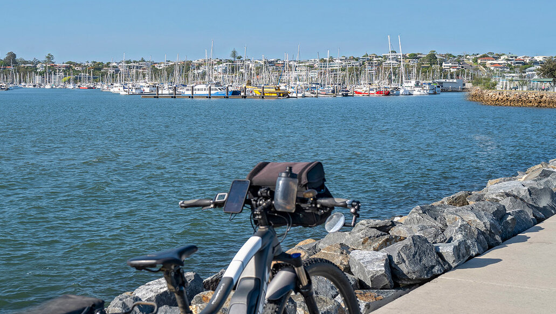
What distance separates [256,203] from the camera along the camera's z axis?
142 inches

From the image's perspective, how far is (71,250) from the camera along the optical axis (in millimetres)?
13665

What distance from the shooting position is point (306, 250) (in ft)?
32.6

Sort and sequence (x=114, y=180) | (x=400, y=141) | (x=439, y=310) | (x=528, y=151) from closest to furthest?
(x=439, y=310)
(x=114, y=180)
(x=528, y=151)
(x=400, y=141)

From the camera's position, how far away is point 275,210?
11.9 ft

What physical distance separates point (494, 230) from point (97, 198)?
13.7 m

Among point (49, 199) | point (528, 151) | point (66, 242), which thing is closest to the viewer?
point (66, 242)

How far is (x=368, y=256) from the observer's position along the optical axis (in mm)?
7479

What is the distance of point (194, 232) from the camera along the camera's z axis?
14956 mm

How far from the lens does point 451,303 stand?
20.8 ft

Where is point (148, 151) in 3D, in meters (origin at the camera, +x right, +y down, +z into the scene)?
(-6.59, -0.30, 36.30)

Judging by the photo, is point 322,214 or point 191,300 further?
point 191,300

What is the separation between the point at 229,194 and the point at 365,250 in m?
4.58

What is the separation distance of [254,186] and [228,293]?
0.58 m

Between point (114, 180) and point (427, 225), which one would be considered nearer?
point (427, 225)

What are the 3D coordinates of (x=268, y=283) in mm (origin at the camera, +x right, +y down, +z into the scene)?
(-48, 638, 3655)

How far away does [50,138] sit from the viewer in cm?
4553

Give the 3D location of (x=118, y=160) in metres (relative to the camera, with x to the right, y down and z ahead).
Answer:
(-7.03, 0.15, 31.44)

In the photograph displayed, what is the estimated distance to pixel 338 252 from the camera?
347 inches

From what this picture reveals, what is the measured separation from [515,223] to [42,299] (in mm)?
6709

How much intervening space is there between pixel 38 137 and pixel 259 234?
45.9 metres

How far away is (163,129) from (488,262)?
4907 cm

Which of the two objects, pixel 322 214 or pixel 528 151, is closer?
pixel 322 214
